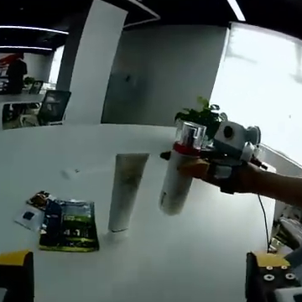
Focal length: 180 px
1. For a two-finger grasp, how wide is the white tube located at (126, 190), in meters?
Around 0.041 m, I'd say.
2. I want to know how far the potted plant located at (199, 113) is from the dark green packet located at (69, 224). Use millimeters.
That's roughly 991 mm.
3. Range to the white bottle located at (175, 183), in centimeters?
The camera is 28.5 cm from the white bottle located at (175, 183).
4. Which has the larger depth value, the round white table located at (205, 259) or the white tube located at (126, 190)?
Farther: the round white table
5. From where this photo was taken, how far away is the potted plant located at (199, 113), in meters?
Depth: 1.029 m.
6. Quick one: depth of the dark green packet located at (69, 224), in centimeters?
Approximately 33.9 cm.
